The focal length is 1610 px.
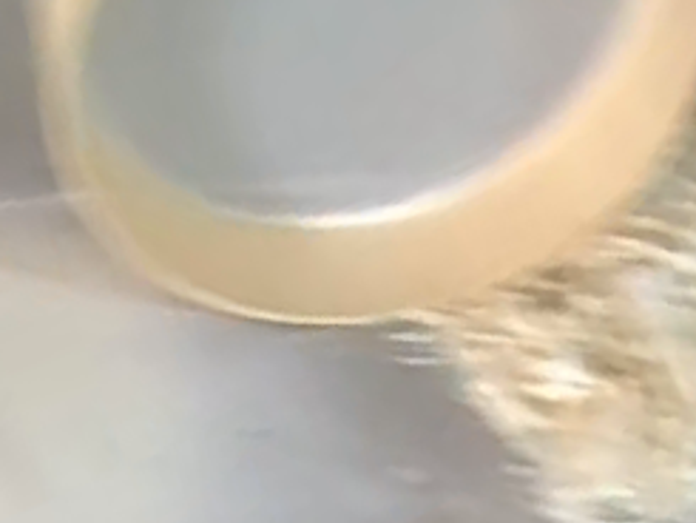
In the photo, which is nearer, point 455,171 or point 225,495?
point 225,495

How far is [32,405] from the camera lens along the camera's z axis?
746 millimetres

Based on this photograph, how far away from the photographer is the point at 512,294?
829 mm

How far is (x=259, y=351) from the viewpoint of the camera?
80.2 centimetres

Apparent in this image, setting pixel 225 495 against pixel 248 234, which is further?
pixel 248 234

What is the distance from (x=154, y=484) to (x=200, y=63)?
195mm

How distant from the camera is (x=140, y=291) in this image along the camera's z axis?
2.560 feet

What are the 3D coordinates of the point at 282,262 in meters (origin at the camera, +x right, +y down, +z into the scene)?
(-0.033, 0.001, 0.820)

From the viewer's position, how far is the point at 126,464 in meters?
0.73

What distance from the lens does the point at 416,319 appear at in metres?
0.83

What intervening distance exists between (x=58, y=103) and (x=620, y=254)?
0.30 meters

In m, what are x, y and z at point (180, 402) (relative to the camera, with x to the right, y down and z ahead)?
(-0.080, 0.067, 0.768)

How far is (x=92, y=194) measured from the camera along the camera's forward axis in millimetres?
732

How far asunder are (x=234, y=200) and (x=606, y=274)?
0.20 meters

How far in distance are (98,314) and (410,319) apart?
0.16 metres

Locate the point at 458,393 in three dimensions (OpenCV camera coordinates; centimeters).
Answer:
(5.4, 6.4, 79.1)

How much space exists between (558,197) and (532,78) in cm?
6.3

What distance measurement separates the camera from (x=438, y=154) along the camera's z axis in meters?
0.81

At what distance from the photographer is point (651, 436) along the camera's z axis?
767 mm

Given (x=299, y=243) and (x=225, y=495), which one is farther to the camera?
(x=299, y=243)
